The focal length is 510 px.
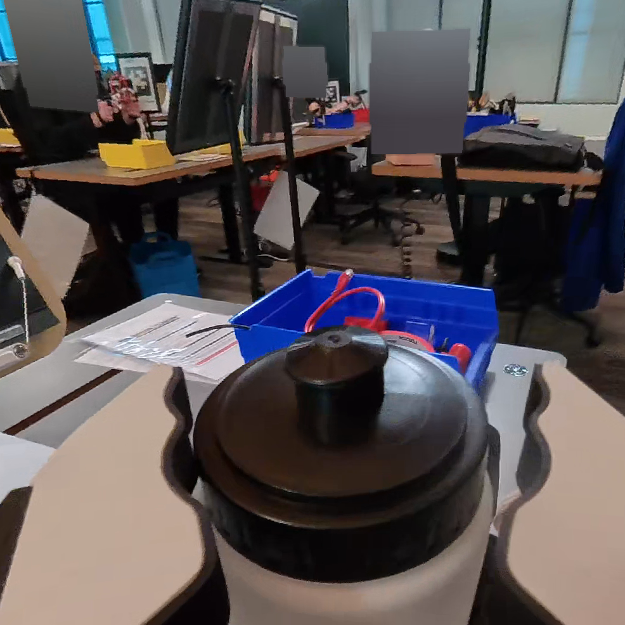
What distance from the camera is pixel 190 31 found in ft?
3.836

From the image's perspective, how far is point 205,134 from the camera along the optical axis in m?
1.359

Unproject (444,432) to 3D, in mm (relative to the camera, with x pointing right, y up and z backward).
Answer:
(28, -25, -100)

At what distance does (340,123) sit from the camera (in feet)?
15.751

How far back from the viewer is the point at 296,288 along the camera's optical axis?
0.768 m

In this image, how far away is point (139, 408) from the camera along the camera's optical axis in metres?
0.110

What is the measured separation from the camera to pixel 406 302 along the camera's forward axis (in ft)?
2.424

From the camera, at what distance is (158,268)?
2.925 m

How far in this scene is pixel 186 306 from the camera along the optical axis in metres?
0.977

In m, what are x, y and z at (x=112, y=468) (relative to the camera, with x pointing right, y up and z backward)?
(-0.035, -0.029, -0.092)

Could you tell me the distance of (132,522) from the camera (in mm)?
79

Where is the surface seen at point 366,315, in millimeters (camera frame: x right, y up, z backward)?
(87, -14, -771)
